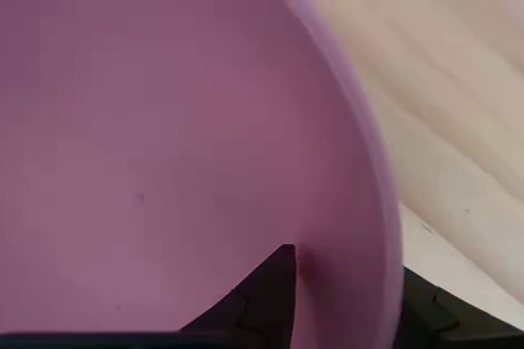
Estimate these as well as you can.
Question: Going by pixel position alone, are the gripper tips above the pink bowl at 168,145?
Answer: No.

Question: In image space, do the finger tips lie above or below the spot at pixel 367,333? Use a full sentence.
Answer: The finger tips appear above the spot at pixel 367,333 in the picture.

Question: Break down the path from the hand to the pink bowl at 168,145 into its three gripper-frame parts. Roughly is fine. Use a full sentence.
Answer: Expressed in the hand's own frame, the displacement to the pink bowl at 168,145 is 2 inches to the left, 1 inch up and 1 inch forward.

